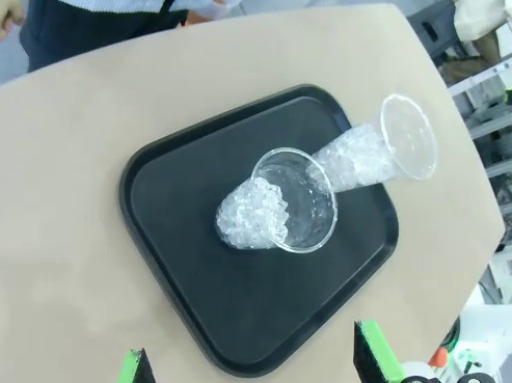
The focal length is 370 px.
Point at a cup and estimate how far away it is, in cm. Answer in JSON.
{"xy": [284, 209], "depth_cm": 37.0}
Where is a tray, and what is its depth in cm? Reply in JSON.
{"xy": [249, 304], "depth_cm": 41.2}
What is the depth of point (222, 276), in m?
0.400
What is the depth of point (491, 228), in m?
0.758
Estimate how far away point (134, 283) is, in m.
0.354
